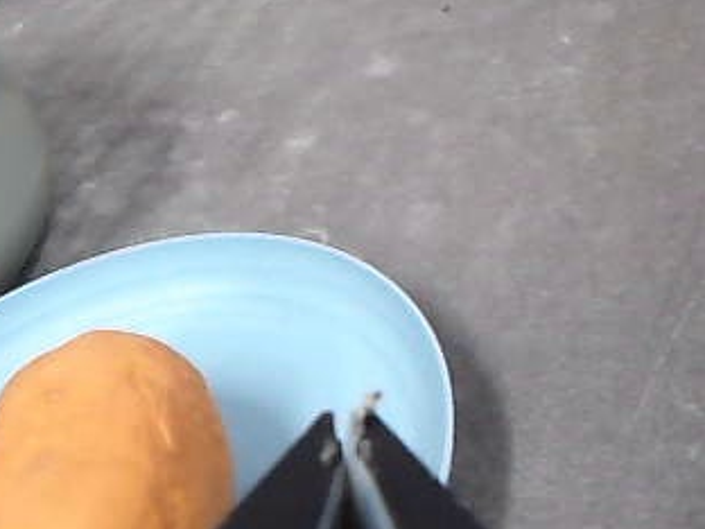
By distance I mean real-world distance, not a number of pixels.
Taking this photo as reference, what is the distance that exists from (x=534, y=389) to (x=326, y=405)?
2.37 inches

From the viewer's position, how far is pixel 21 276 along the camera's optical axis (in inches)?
16.11

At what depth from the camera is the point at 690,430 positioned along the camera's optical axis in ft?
0.87

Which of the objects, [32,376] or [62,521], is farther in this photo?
[32,376]

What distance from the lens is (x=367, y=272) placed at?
1.023 ft

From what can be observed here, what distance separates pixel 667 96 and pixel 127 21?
340mm

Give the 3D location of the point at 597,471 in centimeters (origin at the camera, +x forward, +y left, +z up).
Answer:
(26.1, -6.2, -5.3)

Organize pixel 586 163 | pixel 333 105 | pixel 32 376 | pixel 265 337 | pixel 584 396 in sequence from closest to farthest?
pixel 32 376, pixel 584 396, pixel 265 337, pixel 586 163, pixel 333 105

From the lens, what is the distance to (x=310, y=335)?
0.32m

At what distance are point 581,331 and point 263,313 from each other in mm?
103

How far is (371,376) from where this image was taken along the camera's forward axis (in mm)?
300

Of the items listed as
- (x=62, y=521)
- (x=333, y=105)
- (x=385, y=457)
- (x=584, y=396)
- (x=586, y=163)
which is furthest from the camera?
(x=333, y=105)

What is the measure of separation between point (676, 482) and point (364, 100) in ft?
0.80

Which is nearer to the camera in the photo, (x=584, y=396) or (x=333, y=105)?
(x=584, y=396)

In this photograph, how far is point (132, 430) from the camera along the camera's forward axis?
237 millimetres

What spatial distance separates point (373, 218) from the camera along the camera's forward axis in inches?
14.80

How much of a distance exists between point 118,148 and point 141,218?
0.228ft

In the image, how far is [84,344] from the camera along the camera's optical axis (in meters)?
0.26

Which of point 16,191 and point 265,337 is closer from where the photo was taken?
point 265,337

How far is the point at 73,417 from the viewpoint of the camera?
240 mm

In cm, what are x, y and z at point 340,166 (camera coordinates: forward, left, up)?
(41.1, 0.5, 4.0)

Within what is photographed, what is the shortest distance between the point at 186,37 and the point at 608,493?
1.264 feet

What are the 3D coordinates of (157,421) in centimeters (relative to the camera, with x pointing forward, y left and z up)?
(24.2, 4.6, -3.7)
